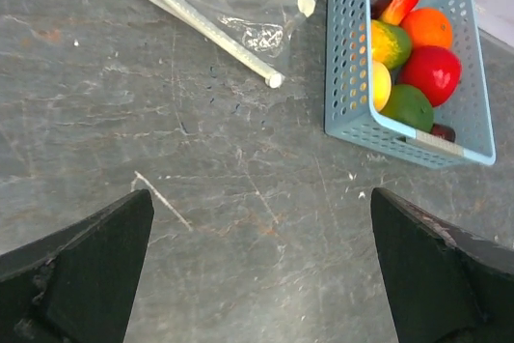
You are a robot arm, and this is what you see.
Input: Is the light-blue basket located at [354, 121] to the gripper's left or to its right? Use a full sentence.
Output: To line up with the light-blue basket, the gripper must shift right.
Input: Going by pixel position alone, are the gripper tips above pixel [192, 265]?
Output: Yes.
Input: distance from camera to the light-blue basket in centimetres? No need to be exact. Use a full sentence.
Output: The distance from the camera to the light-blue basket is 39 centimeters.
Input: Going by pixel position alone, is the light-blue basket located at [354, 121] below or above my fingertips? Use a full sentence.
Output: In the photo, the light-blue basket located at [354, 121] is above the fingertips.
